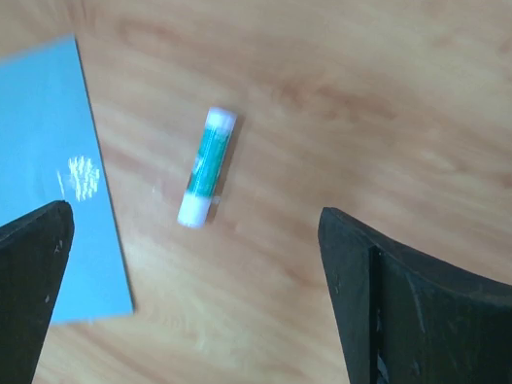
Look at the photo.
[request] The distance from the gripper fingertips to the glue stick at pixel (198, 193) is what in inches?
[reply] 5.8 inches
